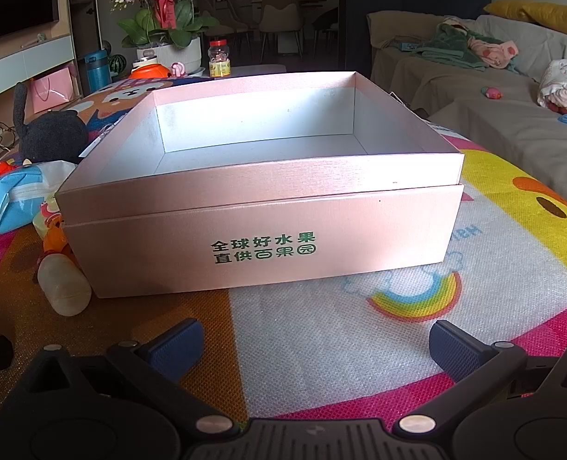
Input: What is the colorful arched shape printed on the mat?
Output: It is a rainbow.
Input: Find the distance between the spot at pixel x=257, y=27 and the camera. Give it in cm. Number only.
Output: 371.4
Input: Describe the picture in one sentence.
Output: A gripper faces an open pink box with Chinese writing on a colorful mat, with toys, a potted plant and a sofa around it.
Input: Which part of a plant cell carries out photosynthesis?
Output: The chloroplast
Input: The spot at pixel x=138, y=237 and the point at x=219, y=61: which is further from the camera?
Output: point at x=219, y=61
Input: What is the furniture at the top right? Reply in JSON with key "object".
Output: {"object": "sofa"}
